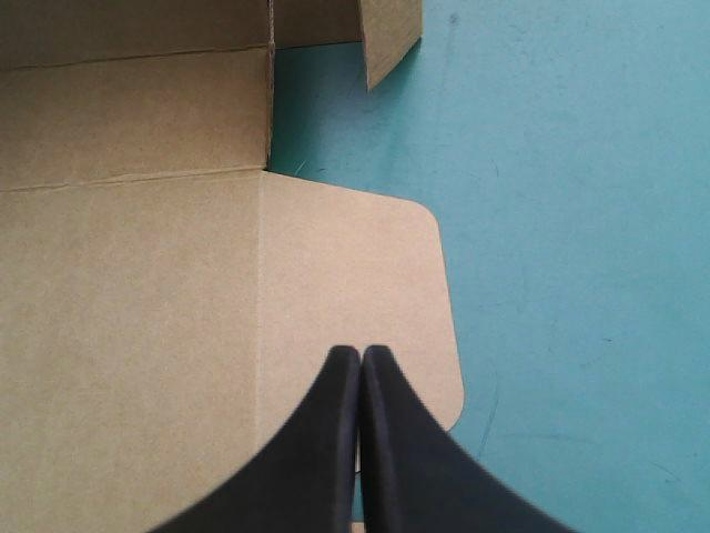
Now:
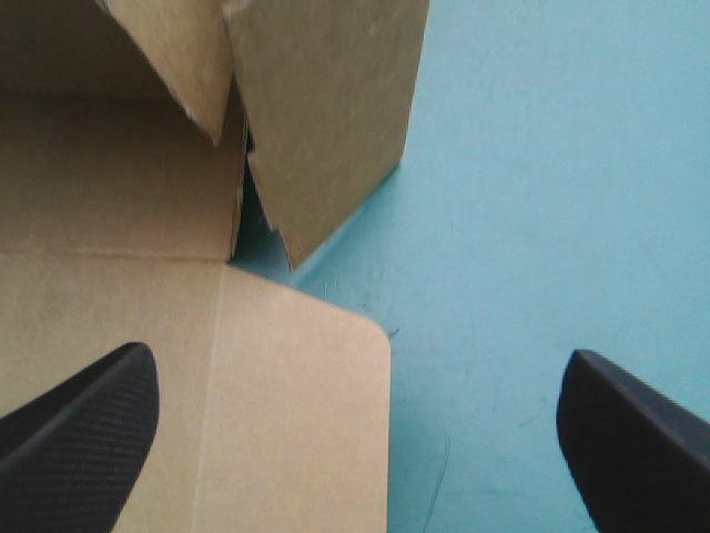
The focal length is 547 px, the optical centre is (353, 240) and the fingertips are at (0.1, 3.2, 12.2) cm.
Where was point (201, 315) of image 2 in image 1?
[244, 216]
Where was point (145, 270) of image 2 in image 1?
[186, 185]
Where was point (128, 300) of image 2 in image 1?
[171, 212]
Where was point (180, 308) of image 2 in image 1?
[222, 212]
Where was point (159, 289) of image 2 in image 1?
[200, 199]
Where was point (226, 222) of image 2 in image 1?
[259, 135]
